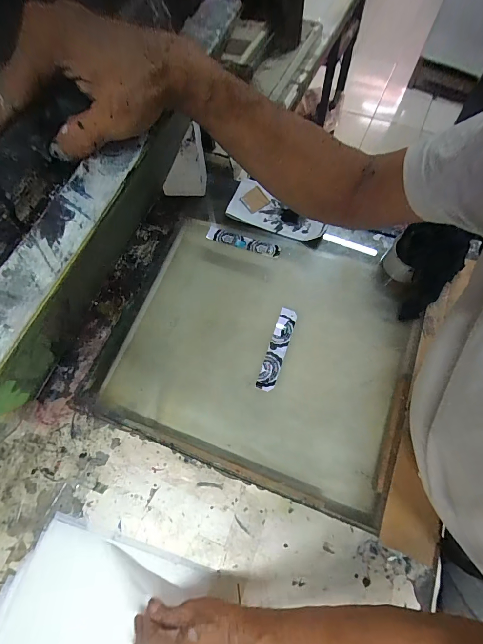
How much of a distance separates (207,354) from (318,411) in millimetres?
229

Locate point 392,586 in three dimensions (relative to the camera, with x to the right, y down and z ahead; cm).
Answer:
(20.9, 36.6, 43.0)

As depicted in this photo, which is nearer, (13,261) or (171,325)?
(13,261)

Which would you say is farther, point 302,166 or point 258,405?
point 258,405

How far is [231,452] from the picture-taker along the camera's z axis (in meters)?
0.53

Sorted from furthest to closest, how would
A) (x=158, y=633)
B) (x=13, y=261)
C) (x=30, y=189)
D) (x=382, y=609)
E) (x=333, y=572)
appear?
1. (x=333, y=572)
2. (x=158, y=633)
3. (x=382, y=609)
4. (x=30, y=189)
5. (x=13, y=261)

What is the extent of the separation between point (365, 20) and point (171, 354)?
190.8 cm

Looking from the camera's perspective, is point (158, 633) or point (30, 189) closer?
point (30, 189)

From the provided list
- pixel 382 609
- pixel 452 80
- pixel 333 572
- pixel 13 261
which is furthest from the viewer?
pixel 452 80

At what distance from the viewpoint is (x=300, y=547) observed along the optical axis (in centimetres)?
45.1

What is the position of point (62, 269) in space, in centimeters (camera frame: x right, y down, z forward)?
(-11.9, -3.5, 20.7)

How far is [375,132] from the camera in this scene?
6.433 ft

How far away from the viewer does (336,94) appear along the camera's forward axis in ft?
4.66

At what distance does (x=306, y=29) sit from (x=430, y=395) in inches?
40.40

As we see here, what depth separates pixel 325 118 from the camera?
4.690 ft

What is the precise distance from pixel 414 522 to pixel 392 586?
0.292 ft

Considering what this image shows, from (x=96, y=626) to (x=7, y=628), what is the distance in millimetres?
121

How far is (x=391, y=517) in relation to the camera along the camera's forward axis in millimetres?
458

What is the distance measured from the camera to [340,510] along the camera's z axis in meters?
0.47

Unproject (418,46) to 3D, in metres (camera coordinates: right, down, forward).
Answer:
(1.115, -1.734, 1.952)

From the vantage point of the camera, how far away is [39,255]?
20.1 cm

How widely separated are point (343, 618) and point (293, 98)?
3.734 ft

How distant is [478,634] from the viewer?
0.897 ft
